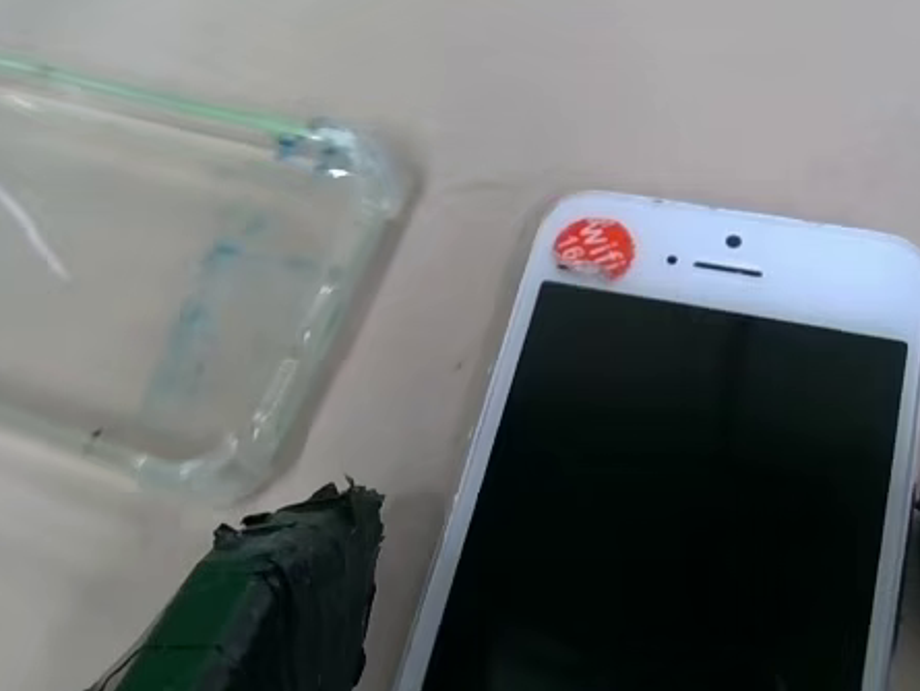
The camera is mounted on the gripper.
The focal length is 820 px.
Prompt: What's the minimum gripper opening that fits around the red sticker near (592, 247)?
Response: Maybe 0.01 m.

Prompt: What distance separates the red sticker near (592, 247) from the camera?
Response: It's 0.12 m away.

